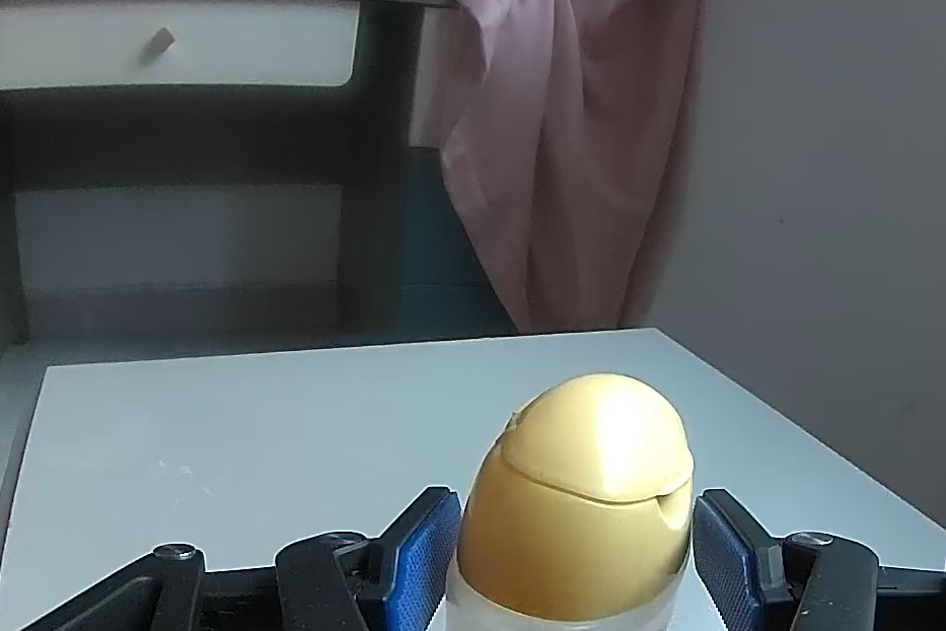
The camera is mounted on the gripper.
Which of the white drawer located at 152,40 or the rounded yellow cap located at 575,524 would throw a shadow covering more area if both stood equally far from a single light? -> the white drawer
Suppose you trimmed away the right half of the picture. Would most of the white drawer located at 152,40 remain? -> yes
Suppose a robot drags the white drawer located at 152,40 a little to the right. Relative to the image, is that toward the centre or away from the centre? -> toward the centre
